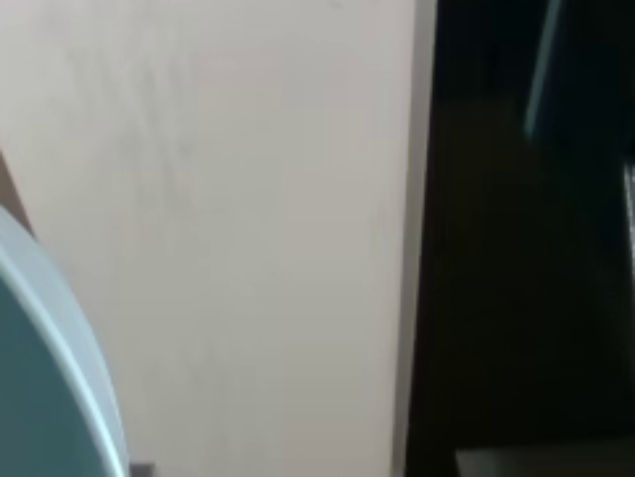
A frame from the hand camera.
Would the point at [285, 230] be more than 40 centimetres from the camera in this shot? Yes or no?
Yes.

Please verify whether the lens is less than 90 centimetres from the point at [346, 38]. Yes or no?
Yes.

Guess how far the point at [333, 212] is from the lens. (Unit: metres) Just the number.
0.837

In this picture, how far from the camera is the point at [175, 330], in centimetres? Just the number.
94.1

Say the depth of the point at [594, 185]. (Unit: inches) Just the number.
36.9

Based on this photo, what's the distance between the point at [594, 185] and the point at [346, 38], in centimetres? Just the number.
36.2

